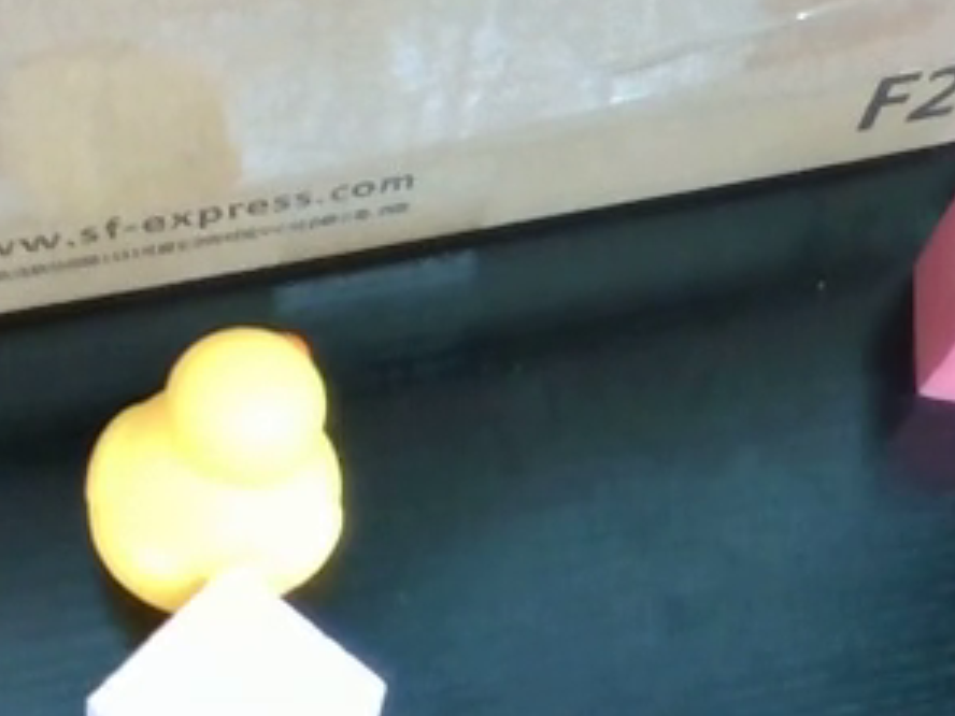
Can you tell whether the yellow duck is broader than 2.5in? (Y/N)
N
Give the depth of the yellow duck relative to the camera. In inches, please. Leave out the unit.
14.3
